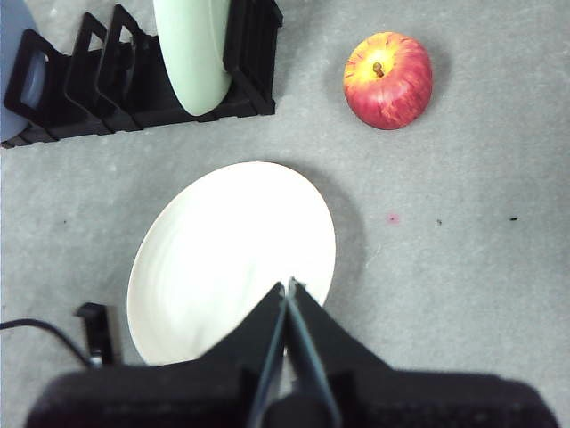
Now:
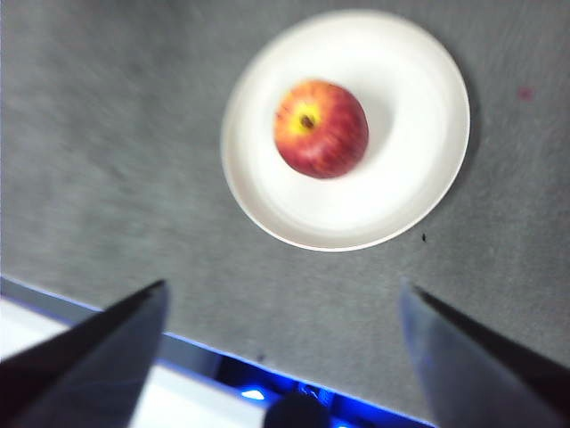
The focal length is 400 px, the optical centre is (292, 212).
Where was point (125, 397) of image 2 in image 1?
on the gripper
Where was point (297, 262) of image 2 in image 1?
hidden
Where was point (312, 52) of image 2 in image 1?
[209, 198]
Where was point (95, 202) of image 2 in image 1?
[33, 361]
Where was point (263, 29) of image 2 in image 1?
[169, 176]
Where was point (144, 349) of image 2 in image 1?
on the gripper
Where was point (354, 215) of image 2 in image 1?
hidden
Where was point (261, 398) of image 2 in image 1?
out of view
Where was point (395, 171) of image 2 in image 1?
hidden
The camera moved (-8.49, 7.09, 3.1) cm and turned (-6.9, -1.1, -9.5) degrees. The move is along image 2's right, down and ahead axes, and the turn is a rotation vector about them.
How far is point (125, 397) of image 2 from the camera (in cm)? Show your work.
Same point in image 1: it moves with the camera, so can't triangulate
Estimated depth ≈ 10.0 cm
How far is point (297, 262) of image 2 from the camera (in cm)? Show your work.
Same point in image 1: hidden, so can't triangulate
Estimated depth ≈ 34.1 cm
